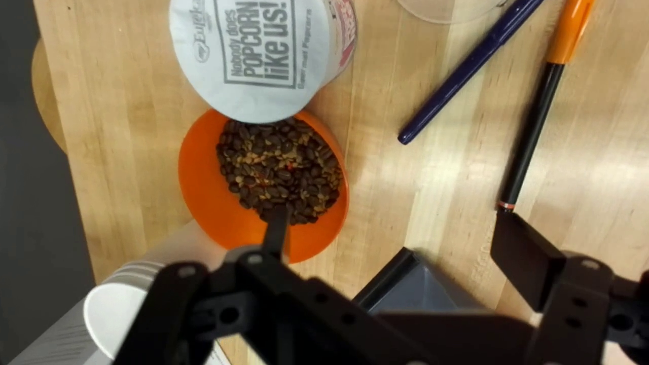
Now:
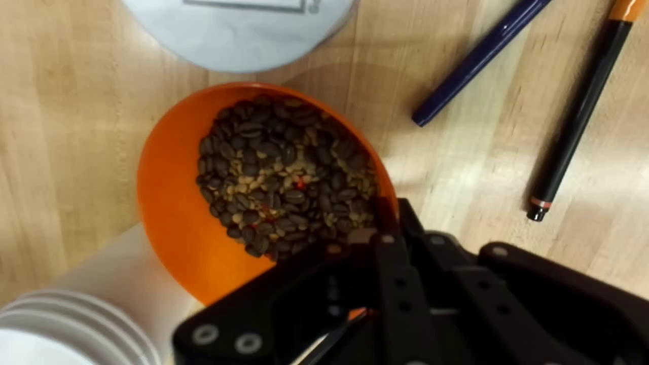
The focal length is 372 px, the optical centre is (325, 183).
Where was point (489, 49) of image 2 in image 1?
[451, 88]
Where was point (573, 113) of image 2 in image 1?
[525, 134]
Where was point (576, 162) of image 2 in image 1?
[535, 172]
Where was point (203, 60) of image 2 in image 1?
[236, 115]
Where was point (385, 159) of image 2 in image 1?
[379, 167]
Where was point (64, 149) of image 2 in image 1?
[146, 161]
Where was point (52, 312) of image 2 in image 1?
[147, 274]
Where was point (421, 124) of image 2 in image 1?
[405, 142]
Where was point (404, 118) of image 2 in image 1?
[393, 138]
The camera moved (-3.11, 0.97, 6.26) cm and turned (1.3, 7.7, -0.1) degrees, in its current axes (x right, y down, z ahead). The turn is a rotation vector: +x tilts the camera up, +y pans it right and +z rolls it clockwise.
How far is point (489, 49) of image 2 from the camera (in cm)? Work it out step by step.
Same point in image 1: (451, 88)
Lens distortion: small
Without the rotation = (451, 88) rotated by (-1.3, -7.7, 0.1) degrees = (397, 100)
Shift in x = 397 - 489 = -92 px
Pixels from centre = 397 - 325 = 72 px
Depth = (focal length * move right - pixels from centre * move ahead) / shift = (372 * (-3.11) - 72 * 6.26) / (-92) = (-1156.92 - 450.72) / (-92) = -1607.64 / (-92) = 17.5 cm
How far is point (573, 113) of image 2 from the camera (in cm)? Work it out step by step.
Same point in image 1: (525, 134)
Lens distortion: small
Without the rotation = (525, 134) rotated by (-1.3, -7.7, 0.1) degrees = (464, 146)
Shift in x = 464 - 573 = -109 px
Pixels from centre = 464 - 325 = 139 px
Depth = (focal length * move right - pixels from centre * move ahead) / shift = (372 * (-3.11) - 139 * 6.26) / (-109) = (-1156.92 - 870.14) / (-109) = -2027.06 / (-109) = 18.6 cm
